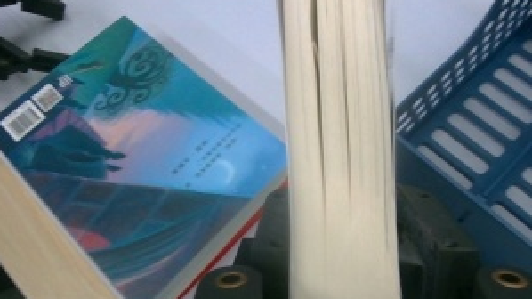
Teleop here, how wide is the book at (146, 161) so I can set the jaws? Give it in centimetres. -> The book at (146, 161): about 16.8 centimeters.
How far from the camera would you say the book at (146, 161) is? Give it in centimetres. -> About 32.2 centimeters.
